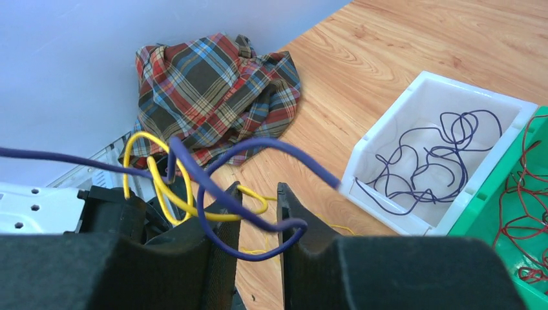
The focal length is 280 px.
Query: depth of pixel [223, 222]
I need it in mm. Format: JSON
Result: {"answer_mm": 91}
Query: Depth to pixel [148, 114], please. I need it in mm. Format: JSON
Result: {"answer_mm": 471}
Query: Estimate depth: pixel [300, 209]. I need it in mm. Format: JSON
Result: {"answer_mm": 102}
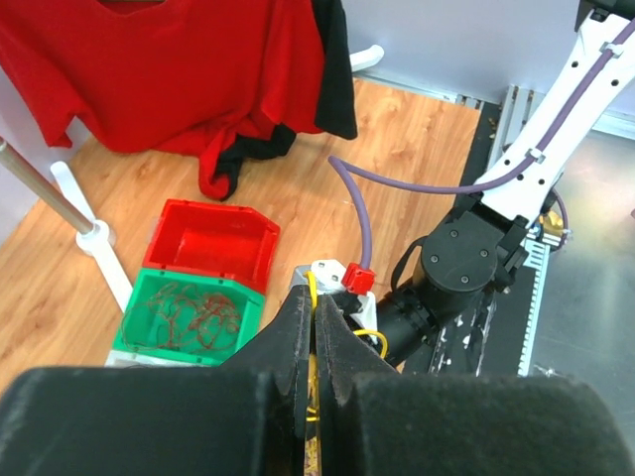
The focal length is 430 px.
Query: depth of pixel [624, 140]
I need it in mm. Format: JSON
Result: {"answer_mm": 798}
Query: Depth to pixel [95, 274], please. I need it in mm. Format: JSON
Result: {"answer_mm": 705}
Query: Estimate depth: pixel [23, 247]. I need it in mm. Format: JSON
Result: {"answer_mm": 732}
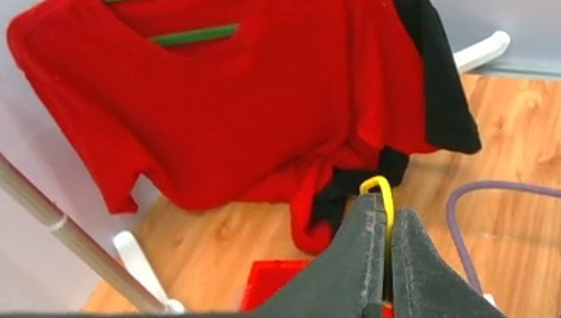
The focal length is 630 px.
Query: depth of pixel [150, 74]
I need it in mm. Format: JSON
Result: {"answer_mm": 730}
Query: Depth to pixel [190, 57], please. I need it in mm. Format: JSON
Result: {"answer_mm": 699}
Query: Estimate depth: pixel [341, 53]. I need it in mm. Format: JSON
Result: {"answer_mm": 673}
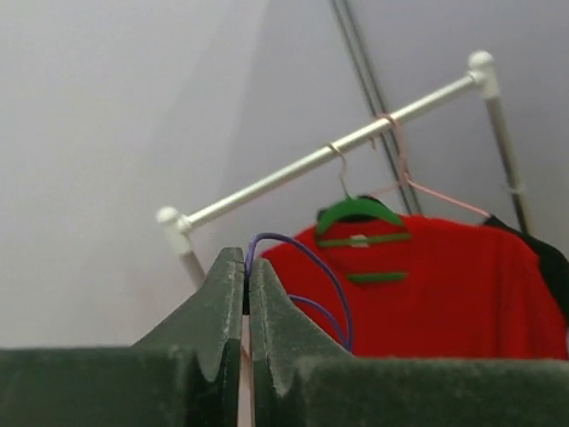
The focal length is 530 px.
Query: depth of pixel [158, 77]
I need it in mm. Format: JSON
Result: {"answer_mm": 821}
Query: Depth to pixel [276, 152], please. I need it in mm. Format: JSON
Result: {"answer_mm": 966}
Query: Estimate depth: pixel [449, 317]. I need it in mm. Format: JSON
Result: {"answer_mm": 742}
